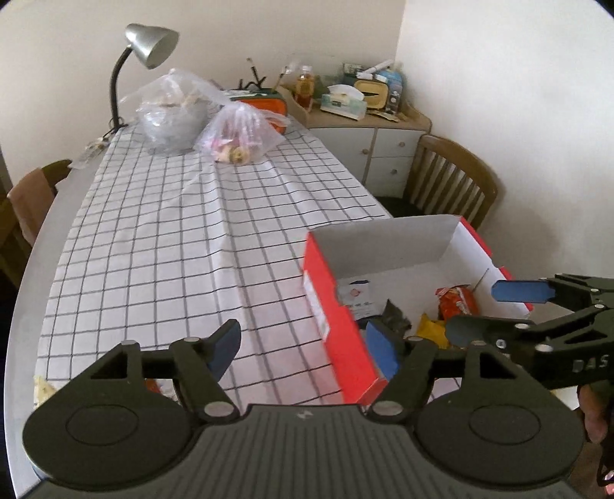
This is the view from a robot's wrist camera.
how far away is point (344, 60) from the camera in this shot roughly 1.043m
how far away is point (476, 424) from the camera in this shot roughly 0.048m
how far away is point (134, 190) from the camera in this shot roughly 0.564m
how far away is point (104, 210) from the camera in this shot roughly 0.505m
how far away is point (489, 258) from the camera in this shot roughly 0.375m
